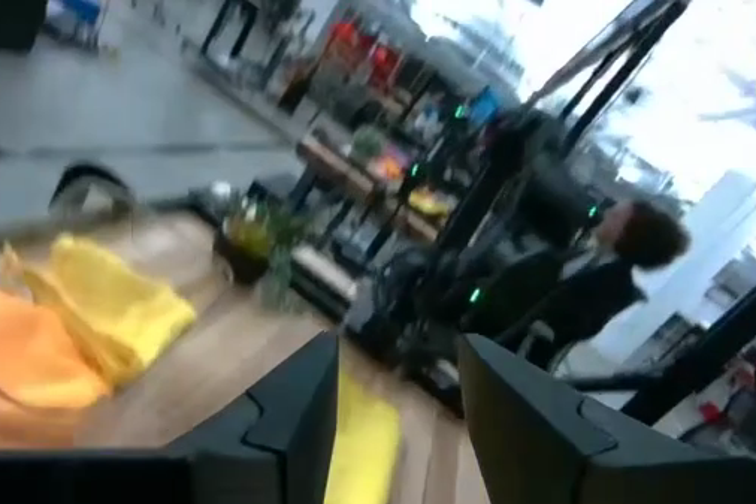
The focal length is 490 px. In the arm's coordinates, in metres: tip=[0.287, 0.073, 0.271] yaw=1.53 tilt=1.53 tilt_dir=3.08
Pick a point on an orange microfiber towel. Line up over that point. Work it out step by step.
Orange microfiber towel: at (3, 337)
Where the gripper would land: below the picture
Offset right in the picture ≈ -0.156 m
Offset up in the picture ≈ 0.194 m
Picture right, in the arm's axes = (cos(yaw), sin(yaw)) = (cos(1.53), sin(1.53)) = (0.041, 0.999)
Picture up, in the arm's axes = (-sin(yaw), cos(yaw)) = (-0.999, 0.041)
Move = offset right · picture right + offset up · picture up = -0.156 · (0.041, 0.999) + 0.194 · (-0.999, 0.041) = (-0.200, -0.148) m
Goal = tip + move = (0.287, 0.073) + (-0.200, -0.148) = (0.087, -0.075) m
Length of the move = √((-0.200)² + (-0.148)²) = 0.249 m
Already lined up (within 0.02 m)? 0.249 ≥ 0.02, so no
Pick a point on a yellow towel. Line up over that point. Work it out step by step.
Yellow towel: at (123, 311)
Where the gripper would land: below the picture
Offset right in the picture ≈ -0.113 m
Offset up in the picture ≈ 0.295 m
Picture right, in the arm's axes = (cos(yaw), sin(yaw)) = (cos(1.53), sin(1.53)) = (0.041, 0.999)
Picture up, in the arm's axes = (-sin(yaw), cos(yaw)) = (-0.999, 0.041)
Move = offset right · picture right + offset up · picture up = -0.113 · (0.041, 0.999) + 0.295 · (-0.999, 0.041) = (-0.299, -0.101) m
Goal = tip + move = (0.287, 0.073) + (-0.299, -0.101) = (-0.012, -0.028) m
Length of the move = √((-0.299)² + (-0.101)²) = 0.316 m
Already lined up (within 0.02 m)? 0.316 ≥ 0.02, so no
